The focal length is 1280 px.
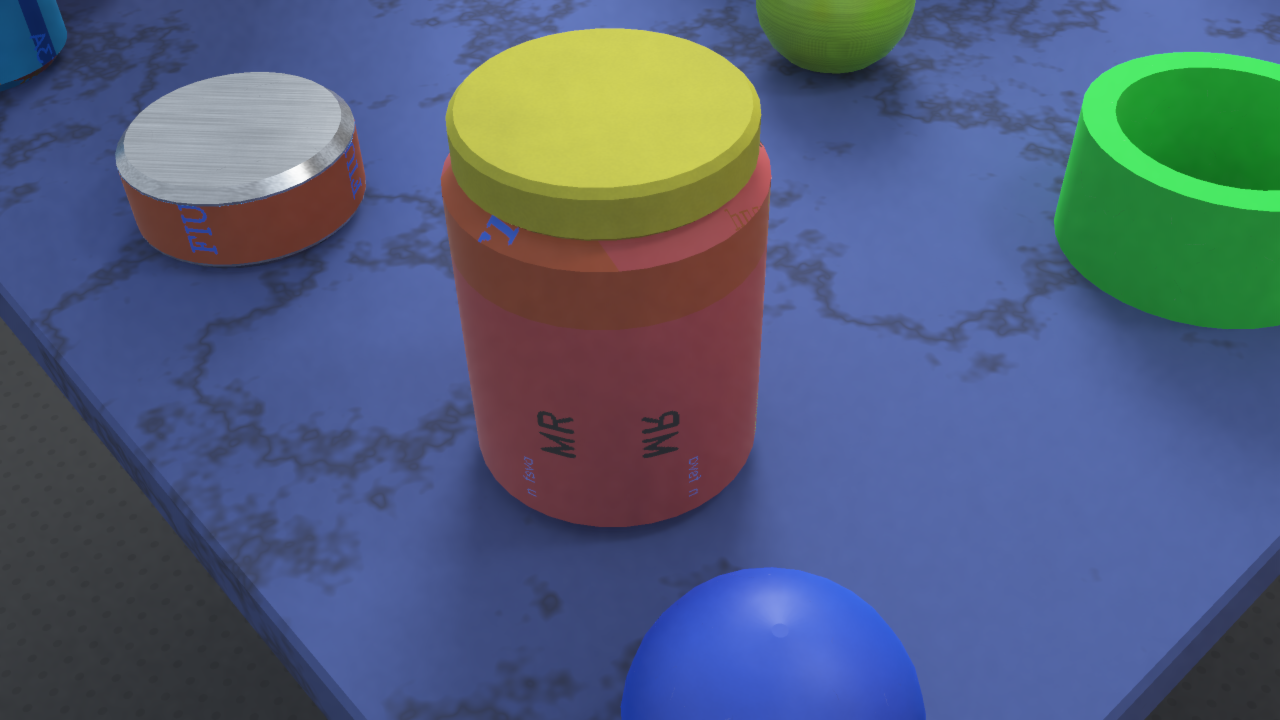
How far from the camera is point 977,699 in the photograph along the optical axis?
0.32m

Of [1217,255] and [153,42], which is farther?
[153,42]

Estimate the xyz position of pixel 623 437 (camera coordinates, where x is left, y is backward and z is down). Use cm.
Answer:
(0.4, -33.5, 2.0)

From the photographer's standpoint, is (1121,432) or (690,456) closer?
(690,456)

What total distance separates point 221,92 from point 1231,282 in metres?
0.36

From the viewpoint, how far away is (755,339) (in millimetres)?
348

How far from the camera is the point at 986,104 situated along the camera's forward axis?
1.740 feet

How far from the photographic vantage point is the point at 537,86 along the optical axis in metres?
0.32

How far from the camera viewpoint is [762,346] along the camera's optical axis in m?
0.42

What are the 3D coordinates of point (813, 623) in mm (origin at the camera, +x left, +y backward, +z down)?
(-36, -262, 54)

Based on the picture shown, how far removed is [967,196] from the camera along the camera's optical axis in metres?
0.48

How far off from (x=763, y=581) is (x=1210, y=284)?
224 millimetres

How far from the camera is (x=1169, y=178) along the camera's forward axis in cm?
40.6

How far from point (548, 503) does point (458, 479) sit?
1.45 inches

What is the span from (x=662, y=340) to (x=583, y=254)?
0.106 ft

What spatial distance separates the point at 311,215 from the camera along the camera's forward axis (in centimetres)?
45.4

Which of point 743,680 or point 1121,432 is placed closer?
point 743,680
